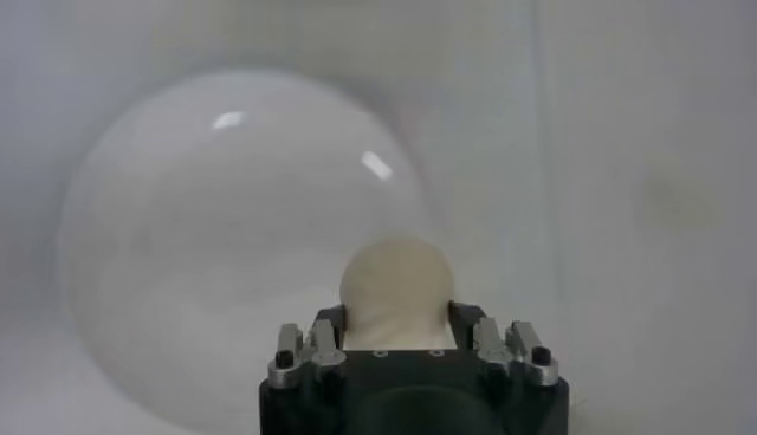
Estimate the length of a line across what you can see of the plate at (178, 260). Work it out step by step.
True size ≈ 32.7 cm
Edges: (102, 368), (350, 99)
Apparent size = √((350 − 102)² + (368 − 99)²) = 366 px
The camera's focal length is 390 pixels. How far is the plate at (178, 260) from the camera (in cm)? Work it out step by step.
Distance = focal length × true size ÷ apparent size = 390 × 32.7 ÷ 366 = 34.8 cm
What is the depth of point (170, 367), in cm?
33.0
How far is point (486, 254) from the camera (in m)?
0.485
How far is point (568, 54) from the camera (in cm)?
47.1
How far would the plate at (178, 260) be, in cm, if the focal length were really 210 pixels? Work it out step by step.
Distance = focal length × true size ÷ apparent size = 210 × 32.7 ÷ 366 = 18.8 cm
